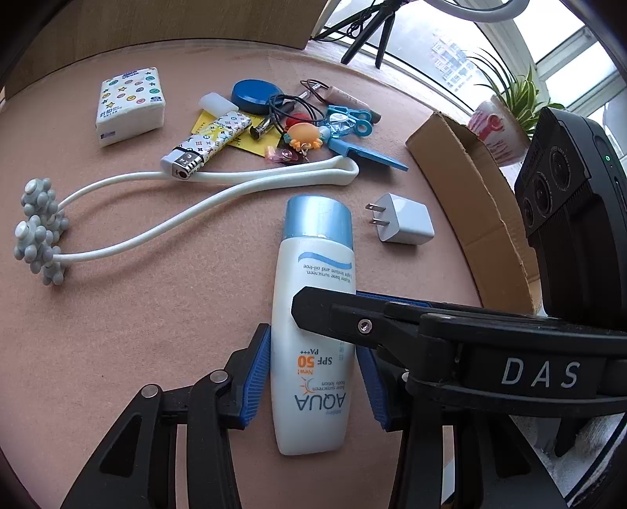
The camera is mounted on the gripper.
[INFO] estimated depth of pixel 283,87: 0.220 meters.
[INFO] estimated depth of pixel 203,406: 0.059 meters.
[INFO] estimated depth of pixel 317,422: 0.099 meters.
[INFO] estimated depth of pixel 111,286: 0.099 meters.
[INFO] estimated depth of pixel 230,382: 0.074 meters.
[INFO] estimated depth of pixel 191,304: 0.118 meters.
